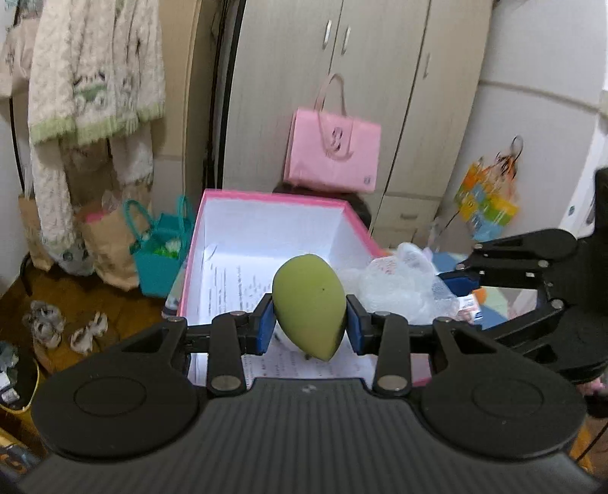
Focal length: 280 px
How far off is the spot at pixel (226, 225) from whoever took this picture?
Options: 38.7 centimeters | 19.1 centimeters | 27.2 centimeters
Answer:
38.7 centimeters
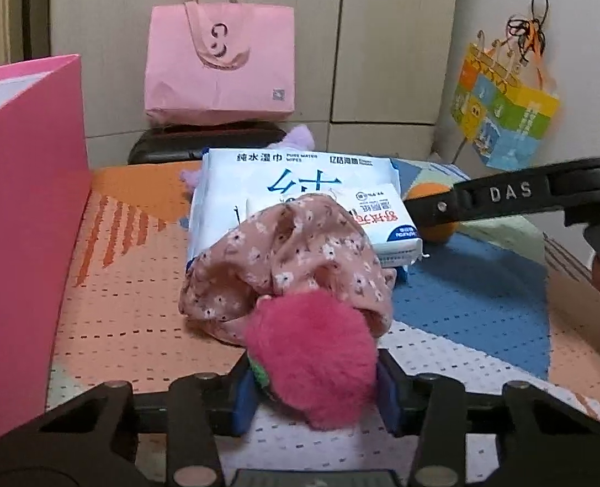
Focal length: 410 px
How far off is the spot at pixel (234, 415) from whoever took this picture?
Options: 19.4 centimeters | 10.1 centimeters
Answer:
10.1 centimeters
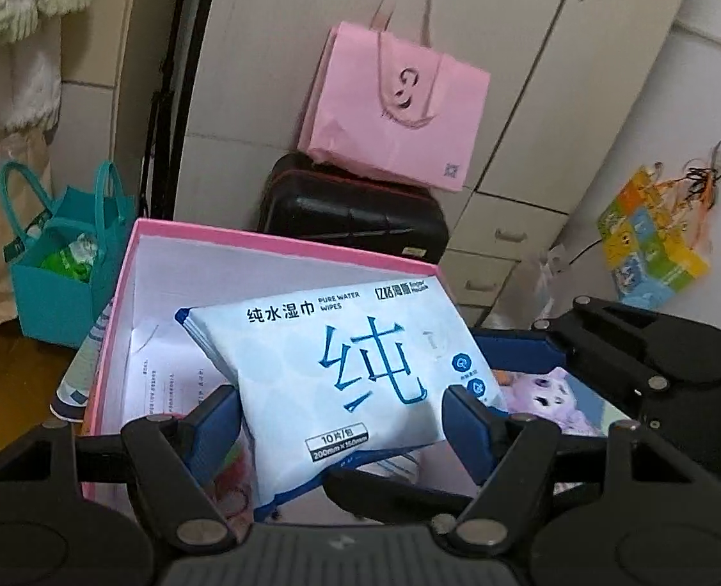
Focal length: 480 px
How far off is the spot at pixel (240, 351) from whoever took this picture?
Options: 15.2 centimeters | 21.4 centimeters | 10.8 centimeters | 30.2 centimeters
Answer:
15.2 centimeters
